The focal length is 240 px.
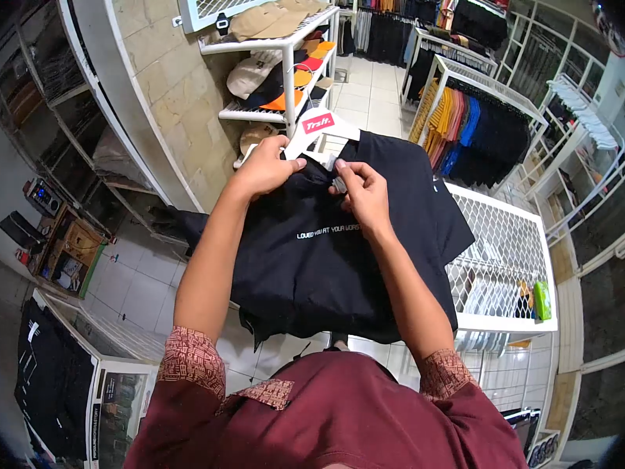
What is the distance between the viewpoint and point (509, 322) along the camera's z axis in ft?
1.323

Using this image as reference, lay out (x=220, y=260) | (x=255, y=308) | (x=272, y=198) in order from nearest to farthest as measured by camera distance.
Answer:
(x=220, y=260), (x=272, y=198), (x=255, y=308)

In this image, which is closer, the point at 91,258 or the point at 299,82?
the point at 299,82

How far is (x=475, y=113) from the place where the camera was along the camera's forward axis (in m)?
1.267

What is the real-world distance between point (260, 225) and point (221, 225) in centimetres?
17.4

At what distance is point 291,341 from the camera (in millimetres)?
1357

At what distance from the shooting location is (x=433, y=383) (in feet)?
0.904

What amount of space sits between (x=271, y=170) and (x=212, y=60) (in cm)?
59.5

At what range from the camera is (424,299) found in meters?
0.335

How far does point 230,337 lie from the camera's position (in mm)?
1349

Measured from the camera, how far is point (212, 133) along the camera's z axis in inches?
28.95

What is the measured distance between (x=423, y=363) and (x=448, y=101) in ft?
5.371

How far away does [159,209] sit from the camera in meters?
1.053

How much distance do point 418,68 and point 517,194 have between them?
189.9 cm

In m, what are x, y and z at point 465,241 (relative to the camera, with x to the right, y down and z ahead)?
(0.370, 0.018, 0.496)

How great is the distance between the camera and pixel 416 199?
1.447ft

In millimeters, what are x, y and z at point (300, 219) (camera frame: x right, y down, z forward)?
(-23, -29, 450)

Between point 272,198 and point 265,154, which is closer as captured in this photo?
point 265,154

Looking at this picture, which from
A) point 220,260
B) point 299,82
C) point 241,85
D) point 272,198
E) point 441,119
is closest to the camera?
point 220,260

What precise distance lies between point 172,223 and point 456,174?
2208 mm

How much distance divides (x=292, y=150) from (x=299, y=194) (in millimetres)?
94

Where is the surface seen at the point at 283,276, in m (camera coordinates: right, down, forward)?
(-0.055, 0.078, 0.450)

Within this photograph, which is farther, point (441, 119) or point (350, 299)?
point (441, 119)
